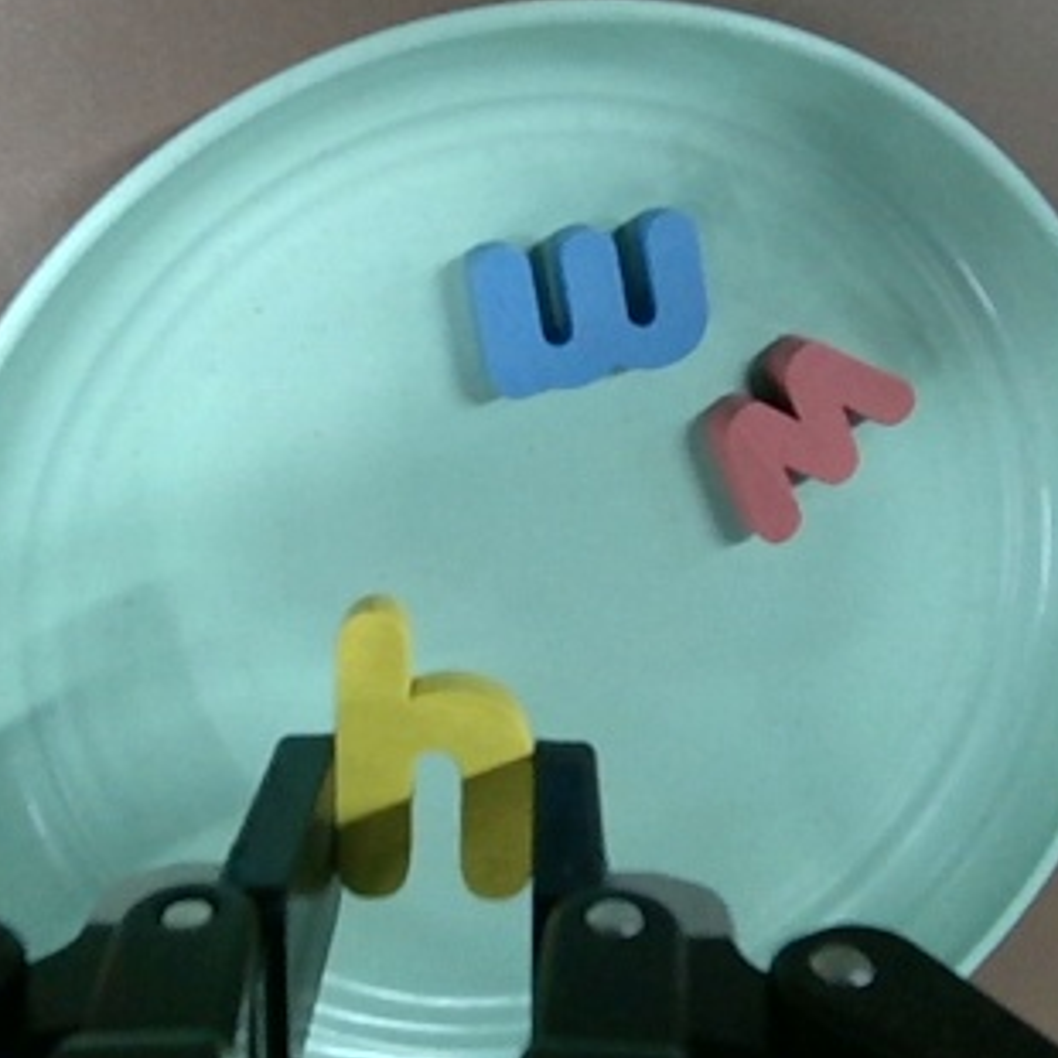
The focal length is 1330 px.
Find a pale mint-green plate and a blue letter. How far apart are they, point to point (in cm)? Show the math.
Pale mint-green plate: pixel (93, 479), depth ≈ 20.3 cm
Blue letter: pixel (581, 302), depth ≈ 20.6 cm
Difference in the image plane ≈ 8.0 cm
Depth difference = 20.6 − 20.3 = 0.3 cm
Straight-line distance = √(difference in the image plane² + depth difference²) = √(8.0² + 0.3²) = 8.0 cm
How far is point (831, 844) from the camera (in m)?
0.25
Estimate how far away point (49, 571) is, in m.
0.20
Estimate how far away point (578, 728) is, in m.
0.23
